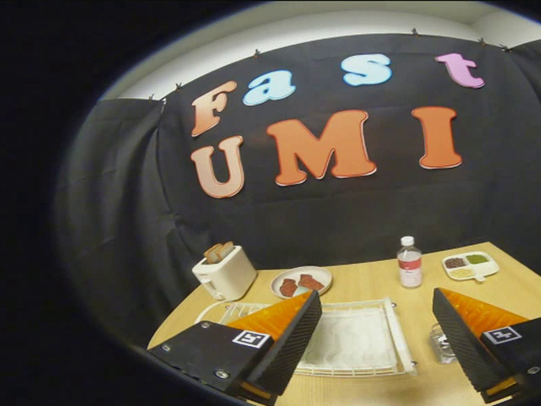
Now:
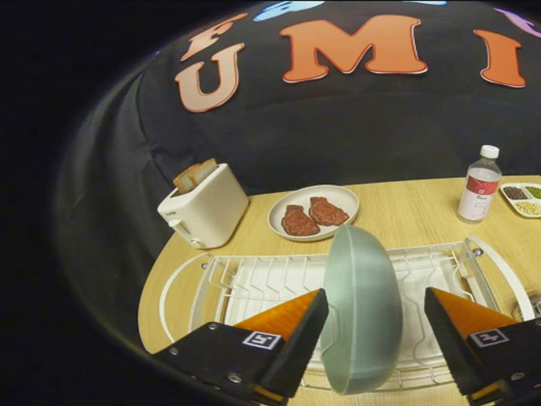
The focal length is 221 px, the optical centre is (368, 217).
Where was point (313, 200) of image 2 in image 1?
[302, 276]
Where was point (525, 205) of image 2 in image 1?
[459, 271]
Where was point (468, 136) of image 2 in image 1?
[417, 221]
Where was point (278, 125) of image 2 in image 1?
[277, 219]
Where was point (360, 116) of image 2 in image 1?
[333, 214]
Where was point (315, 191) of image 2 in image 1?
[304, 270]
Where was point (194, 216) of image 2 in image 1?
[219, 278]
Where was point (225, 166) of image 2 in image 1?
[239, 248]
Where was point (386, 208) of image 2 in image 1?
[352, 281]
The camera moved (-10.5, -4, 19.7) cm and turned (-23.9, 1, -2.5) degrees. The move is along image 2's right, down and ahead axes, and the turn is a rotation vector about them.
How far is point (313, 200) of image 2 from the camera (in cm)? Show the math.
In image 1: (302, 276)
Lens distortion: too large to triangulate
Depth by eye ≈ 49.4 cm
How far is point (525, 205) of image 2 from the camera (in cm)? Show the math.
In image 1: (459, 271)
Lens distortion: too large to triangulate
Depth by eye ≈ 41.6 cm
